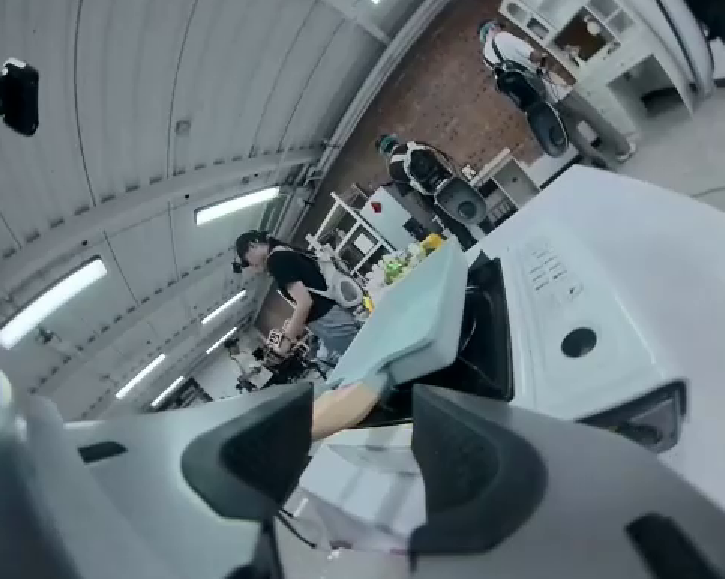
<question>Pick the nearer of the point at 515,261 and the point at 490,156. Answer in a sentence.</question>
<answer>When the point at 515,261 and the point at 490,156 are compared by distance to the camera, the closer is the point at 515,261.</answer>
<question>Pick the nearer of the point at 219,98 and the point at 538,360. Answer in a sentence.</question>
<answer>When the point at 219,98 and the point at 538,360 are compared by distance to the camera, the closer is the point at 538,360.</answer>
<question>Pick the nearer of the point at 293,105 and the point at 179,137. Answer in a sentence.</question>
<answer>When the point at 293,105 and the point at 179,137 are compared by distance to the camera, the closer is the point at 179,137.</answer>
